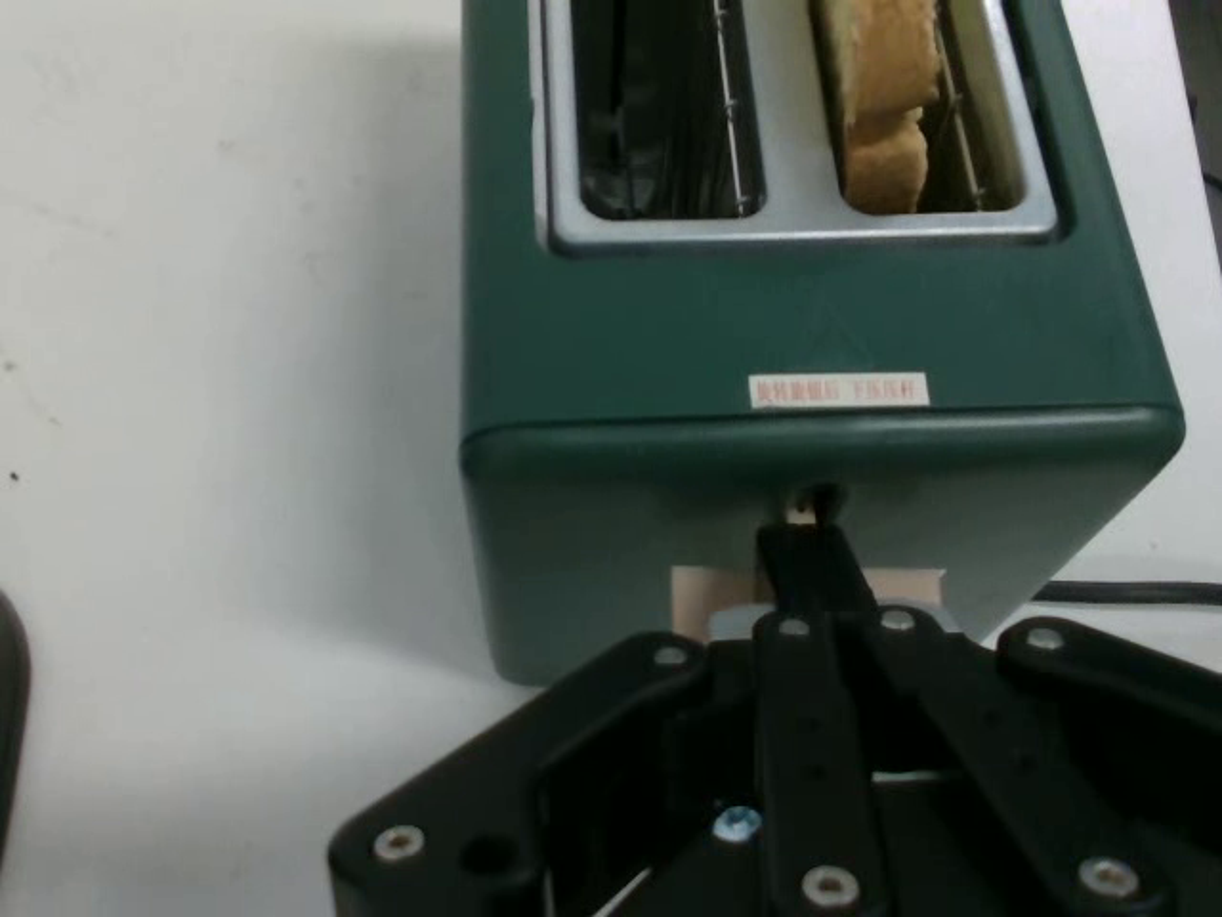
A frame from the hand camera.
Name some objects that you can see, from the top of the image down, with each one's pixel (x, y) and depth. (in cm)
bread slice: [884, 60]; 20.0 cm
bread slice: [884, 159]; 21.5 cm
green toaster: [682, 335]; 19.8 cm
black cable: [1154, 593]; 34.5 cm
black plastic object: [14, 650]; 32.0 cm
black plastic object: [854, 755]; 11.5 cm

